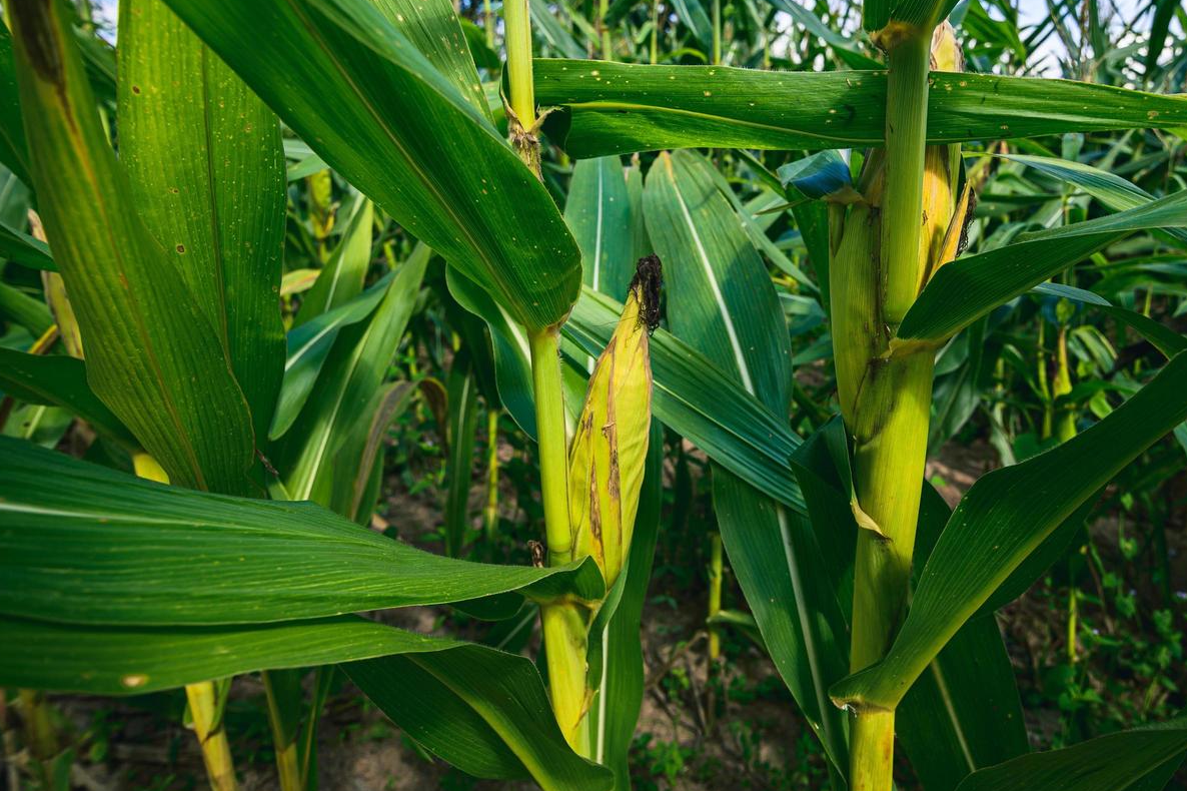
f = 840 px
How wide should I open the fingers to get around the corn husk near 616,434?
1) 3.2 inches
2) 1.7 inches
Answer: 2
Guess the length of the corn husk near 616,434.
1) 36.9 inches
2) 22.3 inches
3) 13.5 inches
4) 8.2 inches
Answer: 4
